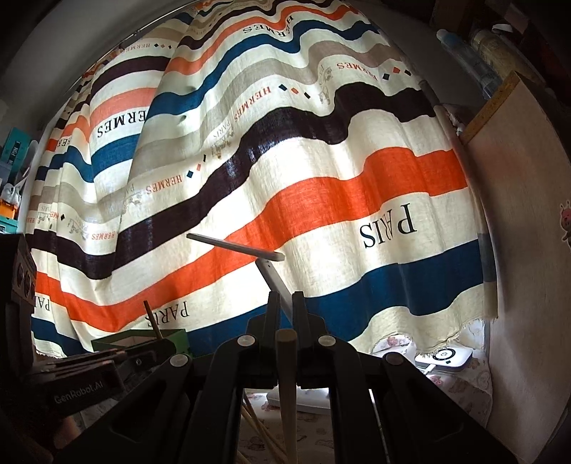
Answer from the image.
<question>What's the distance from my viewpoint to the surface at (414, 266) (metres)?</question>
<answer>0.215 m</answer>
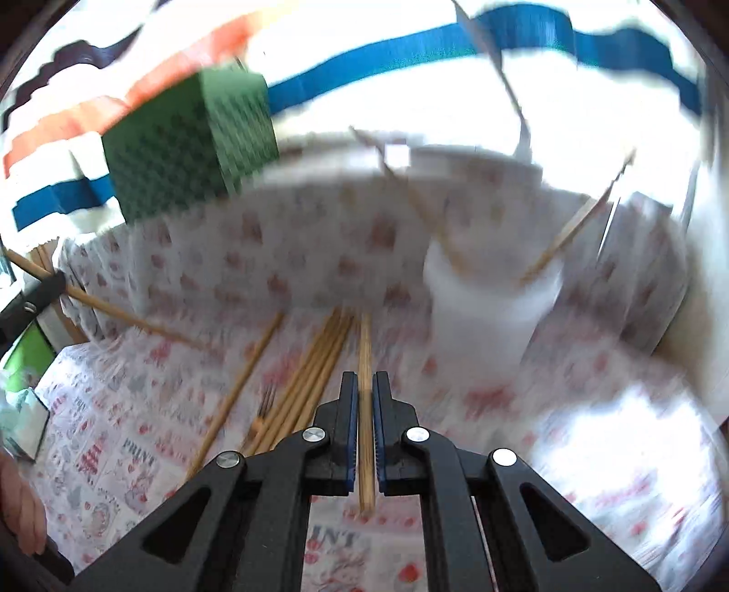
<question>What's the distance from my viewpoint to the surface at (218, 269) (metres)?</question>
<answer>0.296 m</answer>
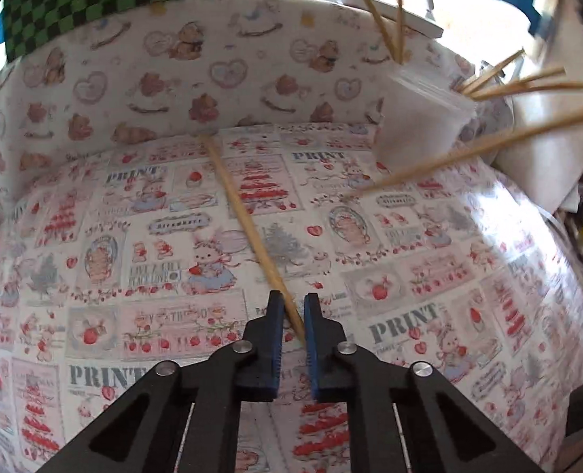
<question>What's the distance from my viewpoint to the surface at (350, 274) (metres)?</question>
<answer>0.150 m</answer>
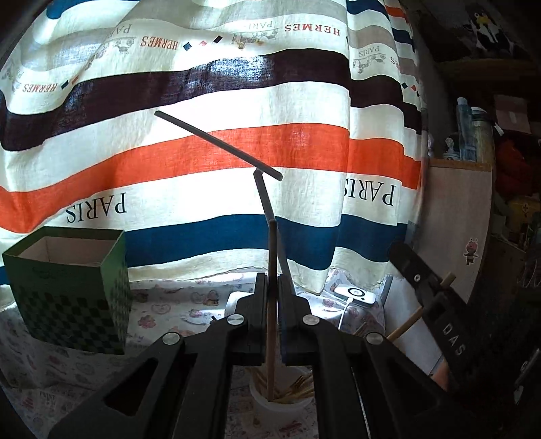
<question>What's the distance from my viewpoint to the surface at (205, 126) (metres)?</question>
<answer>0.284 m</answer>
